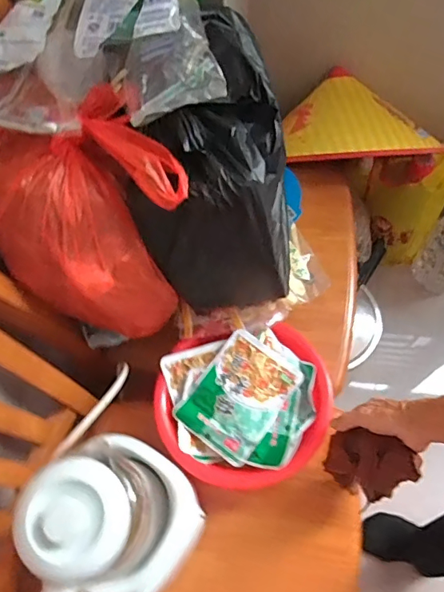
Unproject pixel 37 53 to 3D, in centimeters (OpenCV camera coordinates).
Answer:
(-17.7, -23.3, 50.6)

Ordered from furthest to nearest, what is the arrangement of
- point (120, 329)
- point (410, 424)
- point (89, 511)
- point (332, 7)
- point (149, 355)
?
point (332, 7) > point (149, 355) > point (120, 329) > point (410, 424) > point (89, 511)

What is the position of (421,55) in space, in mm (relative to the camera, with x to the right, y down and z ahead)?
(528, -632, 1297)

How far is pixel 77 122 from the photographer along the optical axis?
50.2 centimetres

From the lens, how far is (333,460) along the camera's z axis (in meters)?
0.633

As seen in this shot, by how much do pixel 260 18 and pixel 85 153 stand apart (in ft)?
3.225

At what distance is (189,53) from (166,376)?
1.268ft

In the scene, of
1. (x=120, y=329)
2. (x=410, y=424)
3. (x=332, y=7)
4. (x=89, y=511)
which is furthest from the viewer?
(x=332, y=7)

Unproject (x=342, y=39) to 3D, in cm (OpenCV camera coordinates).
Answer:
(31.4, -66.1, 129.3)

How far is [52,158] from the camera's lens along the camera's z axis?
53.0 centimetres

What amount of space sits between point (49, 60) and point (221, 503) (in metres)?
0.553

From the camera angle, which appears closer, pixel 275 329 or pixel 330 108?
pixel 275 329

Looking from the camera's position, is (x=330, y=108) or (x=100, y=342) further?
(x=330, y=108)

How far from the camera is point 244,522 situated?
642mm

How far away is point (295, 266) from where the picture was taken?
0.686m

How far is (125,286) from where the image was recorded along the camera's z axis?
571 mm

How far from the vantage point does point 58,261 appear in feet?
1.754

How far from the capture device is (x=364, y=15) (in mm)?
1172

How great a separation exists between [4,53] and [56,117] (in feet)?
0.232

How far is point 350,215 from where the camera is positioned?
0.852 metres

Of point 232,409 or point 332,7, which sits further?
point 332,7

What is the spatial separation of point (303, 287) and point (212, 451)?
25.2 cm

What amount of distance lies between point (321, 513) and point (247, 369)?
221mm
